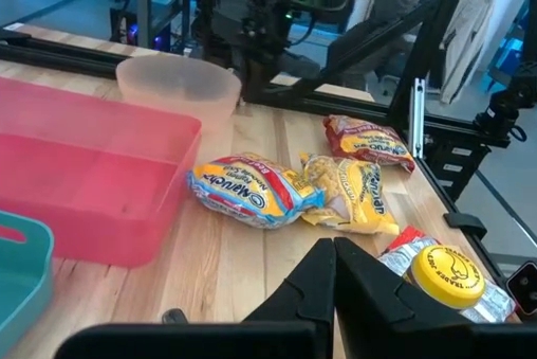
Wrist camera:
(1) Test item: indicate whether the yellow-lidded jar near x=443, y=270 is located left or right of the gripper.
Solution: Right!
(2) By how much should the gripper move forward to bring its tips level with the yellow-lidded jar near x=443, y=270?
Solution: 10.5 cm ahead.
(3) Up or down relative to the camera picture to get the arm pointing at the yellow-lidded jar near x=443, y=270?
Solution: Down, toward the yellow-lidded jar near x=443, y=270.
